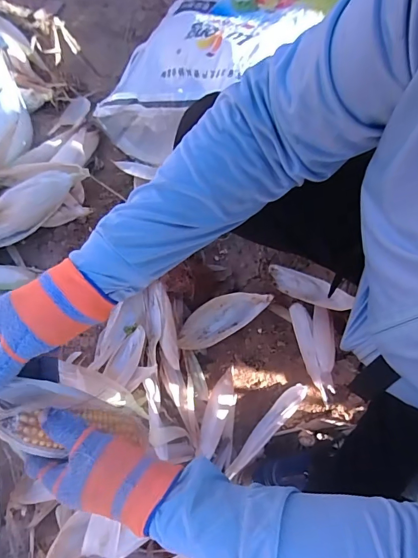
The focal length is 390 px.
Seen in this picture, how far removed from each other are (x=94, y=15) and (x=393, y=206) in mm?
1043

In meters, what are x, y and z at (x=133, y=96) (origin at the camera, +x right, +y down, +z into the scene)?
(-0.135, -0.322, 0.742)

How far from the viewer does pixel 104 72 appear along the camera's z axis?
1.017 meters

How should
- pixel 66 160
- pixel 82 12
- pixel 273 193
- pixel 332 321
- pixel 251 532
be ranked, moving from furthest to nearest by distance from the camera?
pixel 82 12 > pixel 66 160 > pixel 332 321 > pixel 273 193 > pixel 251 532

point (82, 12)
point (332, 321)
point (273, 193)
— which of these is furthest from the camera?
point (82, 12)

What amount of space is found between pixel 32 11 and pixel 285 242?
0.965 meters

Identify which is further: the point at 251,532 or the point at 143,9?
the point at 143,9

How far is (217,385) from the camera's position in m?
0.750

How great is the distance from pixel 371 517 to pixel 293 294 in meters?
0.536

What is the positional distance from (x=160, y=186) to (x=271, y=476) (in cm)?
57.9

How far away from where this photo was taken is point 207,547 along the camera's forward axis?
0.263 metres

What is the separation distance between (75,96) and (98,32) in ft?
0.546

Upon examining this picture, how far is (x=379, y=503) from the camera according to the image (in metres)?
0.280

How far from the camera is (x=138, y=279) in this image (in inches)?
13.17

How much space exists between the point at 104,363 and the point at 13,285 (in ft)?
0.833

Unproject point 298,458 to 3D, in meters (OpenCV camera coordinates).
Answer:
(0.172, 0.346, 0.698)

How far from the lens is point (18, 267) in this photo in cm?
79.8

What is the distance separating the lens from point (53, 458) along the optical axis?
32.3cm

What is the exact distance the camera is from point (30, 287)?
0.326 metres

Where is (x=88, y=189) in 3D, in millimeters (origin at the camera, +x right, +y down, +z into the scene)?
(-256, -186, 863)

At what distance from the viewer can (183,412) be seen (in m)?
0.733

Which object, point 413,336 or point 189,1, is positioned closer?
point 413,336

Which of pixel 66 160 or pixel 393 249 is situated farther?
pixel 66 160
